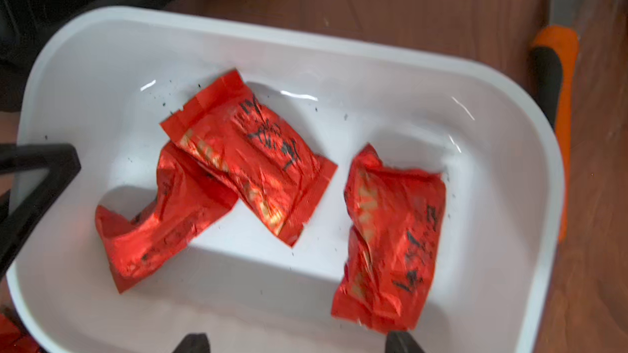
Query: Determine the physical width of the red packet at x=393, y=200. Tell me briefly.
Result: roughly 49 mm
